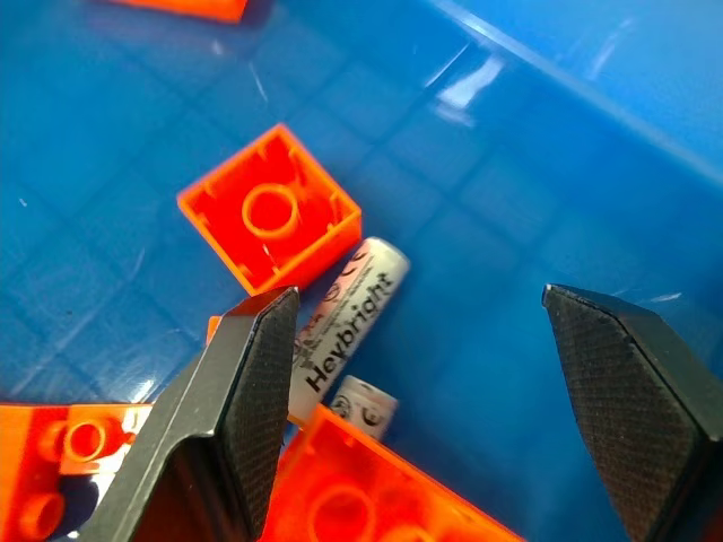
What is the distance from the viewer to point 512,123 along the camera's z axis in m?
0.149

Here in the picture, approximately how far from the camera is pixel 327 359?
115 mm

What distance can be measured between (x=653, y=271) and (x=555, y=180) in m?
0.040

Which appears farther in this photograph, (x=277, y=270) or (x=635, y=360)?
(x=277, y=270)

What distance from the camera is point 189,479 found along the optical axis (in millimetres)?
58

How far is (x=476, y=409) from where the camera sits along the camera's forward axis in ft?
0.395

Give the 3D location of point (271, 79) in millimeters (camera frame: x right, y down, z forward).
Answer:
(-29, -67, 155)

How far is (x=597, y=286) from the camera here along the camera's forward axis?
5.20 inches

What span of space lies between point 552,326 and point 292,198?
7.1 cm

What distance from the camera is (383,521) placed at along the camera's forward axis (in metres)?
0.095

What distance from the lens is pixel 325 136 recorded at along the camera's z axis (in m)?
0.148

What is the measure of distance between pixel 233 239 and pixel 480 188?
0.078 metres

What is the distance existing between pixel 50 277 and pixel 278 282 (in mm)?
77

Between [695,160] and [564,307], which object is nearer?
[564,307]

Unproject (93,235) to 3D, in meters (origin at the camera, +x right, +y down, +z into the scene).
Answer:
(-0.082, -0.011, 0.138)

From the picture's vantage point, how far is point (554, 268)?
5.28 inches

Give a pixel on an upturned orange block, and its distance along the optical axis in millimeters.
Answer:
(268, 220), 121 millimeters

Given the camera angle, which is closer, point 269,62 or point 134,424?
point 134,424
